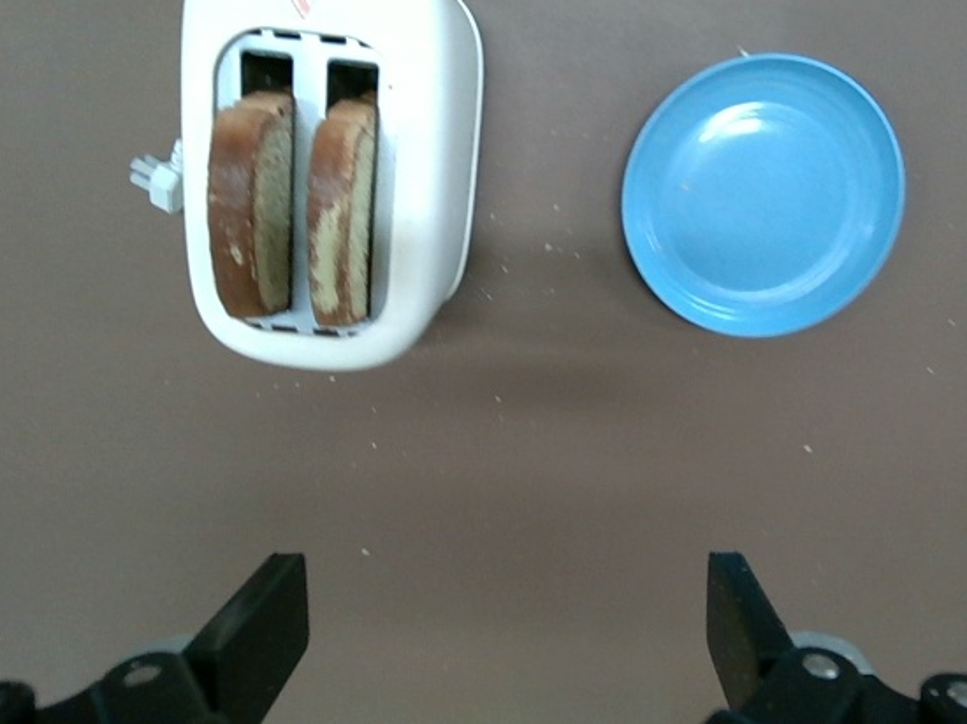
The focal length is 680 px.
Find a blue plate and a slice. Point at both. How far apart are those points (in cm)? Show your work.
Blue plate: at (763, 195), depth ≈ 49.6 cm
Slice: at (252, 139), depth ≈ 28.8 cm
Offset across the image ≈ 28.2 cm
Depth offset = 49.6 - 28.8 = 20.8 cm
Distance = √(offset across the image² + depth offset²) = √(28.2² + 20.8²) = 35.0 cm
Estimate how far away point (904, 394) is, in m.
0.55
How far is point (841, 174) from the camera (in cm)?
49.0
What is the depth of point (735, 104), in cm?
47.6
